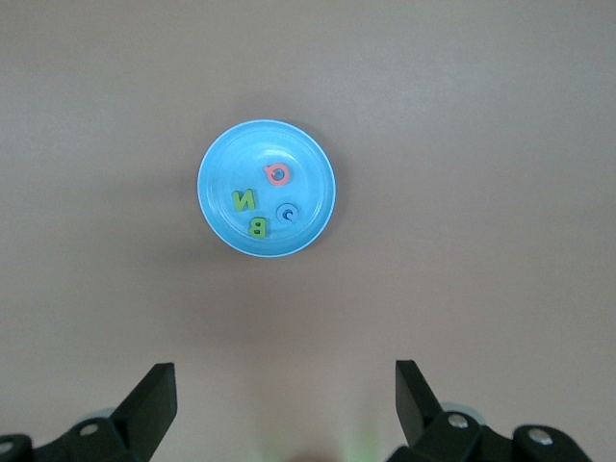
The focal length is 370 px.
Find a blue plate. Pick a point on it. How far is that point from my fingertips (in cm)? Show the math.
Where the fingertips would meet: at (285, 368), depth ≈ 16.4 cm
Blue plate: at (266, 183), depth ≈ 55.0 cm
Forward = object depth − fingertip depth = 55.0 − 16.4 = 38.6 cm
Right of the fingertips ≈ -5.4 cm
Down from the fingertips ≈ -13.2 cm
Distance = √(forward² + right² + down²) = √(38.6² + (-5.4)² + (-13.2)²) = 41.2 cm
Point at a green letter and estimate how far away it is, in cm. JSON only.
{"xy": [246, 199], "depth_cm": 55.1}
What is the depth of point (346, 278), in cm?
58.9
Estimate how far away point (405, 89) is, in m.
0.51
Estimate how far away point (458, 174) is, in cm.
53.7
